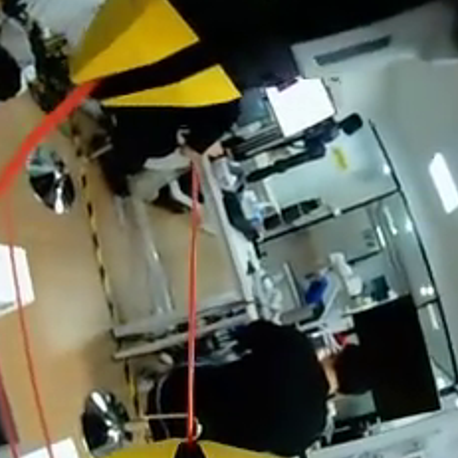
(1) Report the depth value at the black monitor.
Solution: Its depth is about 1843 millimeters.
